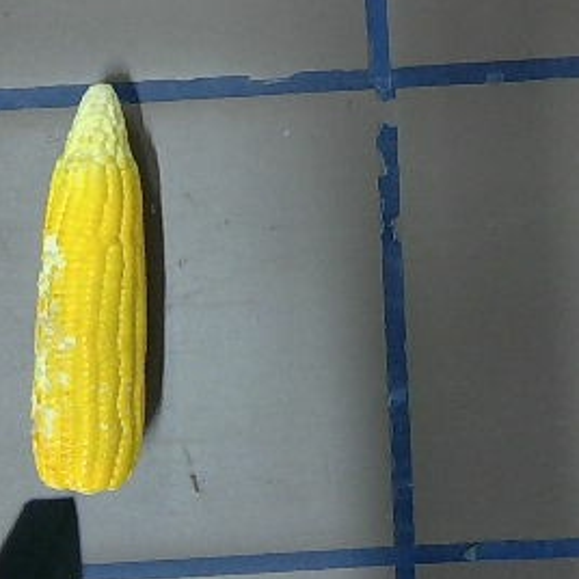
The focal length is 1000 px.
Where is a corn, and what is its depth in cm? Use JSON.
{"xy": [89, 316], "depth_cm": 44.2}
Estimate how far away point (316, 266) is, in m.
0.484
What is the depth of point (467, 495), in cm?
49.9
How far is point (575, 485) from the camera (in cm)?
49.8
